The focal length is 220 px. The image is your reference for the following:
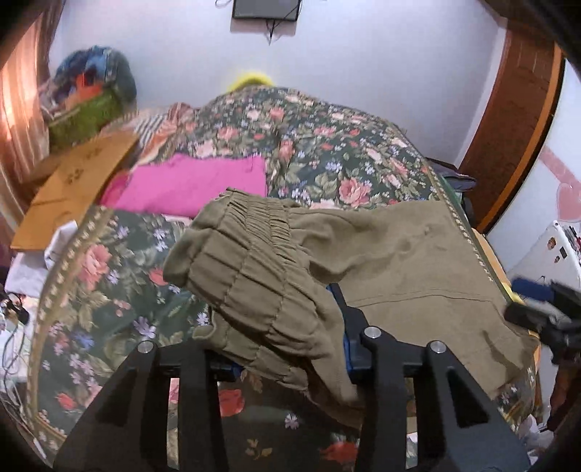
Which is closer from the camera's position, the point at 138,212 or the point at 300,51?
the point at 138,212

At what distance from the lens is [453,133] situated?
161.7 centimetres

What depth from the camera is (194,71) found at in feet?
3.545

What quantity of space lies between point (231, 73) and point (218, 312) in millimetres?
1571

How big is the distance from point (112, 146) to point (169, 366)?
797 mm

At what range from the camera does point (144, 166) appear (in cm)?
37.8

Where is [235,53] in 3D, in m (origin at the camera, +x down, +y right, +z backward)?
(-1.153, -0.359, -1.047)

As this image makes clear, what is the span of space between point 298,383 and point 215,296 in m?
0.048

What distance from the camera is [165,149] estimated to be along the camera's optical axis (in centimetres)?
49.9

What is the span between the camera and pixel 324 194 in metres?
0.349

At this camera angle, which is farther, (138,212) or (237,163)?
(237,163)

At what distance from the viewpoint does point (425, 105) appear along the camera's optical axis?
141.7 cm

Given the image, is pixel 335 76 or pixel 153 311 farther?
pixel 335 76

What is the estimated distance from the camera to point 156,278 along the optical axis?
0.205 meters

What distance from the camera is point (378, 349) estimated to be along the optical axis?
67 millimetres

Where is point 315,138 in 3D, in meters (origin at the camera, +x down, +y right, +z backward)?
(-0.193, 0.049, -0.421)

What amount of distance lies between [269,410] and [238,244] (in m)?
0.120
